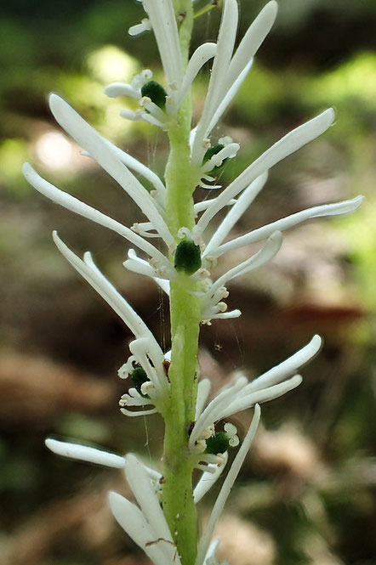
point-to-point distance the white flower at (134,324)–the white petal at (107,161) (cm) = 1
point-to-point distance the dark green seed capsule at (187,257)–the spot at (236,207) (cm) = 1
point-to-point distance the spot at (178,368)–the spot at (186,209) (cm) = 1
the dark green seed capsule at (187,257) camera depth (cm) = 5
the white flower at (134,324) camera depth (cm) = 5
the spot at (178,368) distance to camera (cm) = 5
